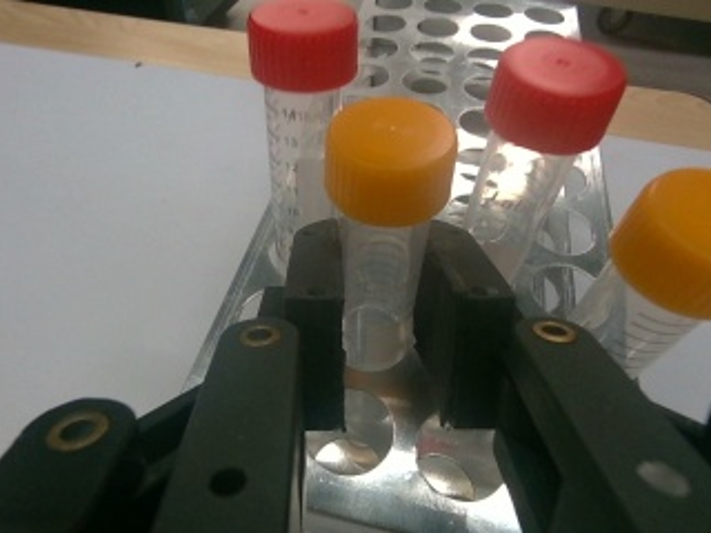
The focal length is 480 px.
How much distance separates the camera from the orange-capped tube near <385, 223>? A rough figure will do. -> 7 cm
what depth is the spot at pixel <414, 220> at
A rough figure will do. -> 7 cm
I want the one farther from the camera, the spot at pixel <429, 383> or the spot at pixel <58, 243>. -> the spot at pixel <58, 243>
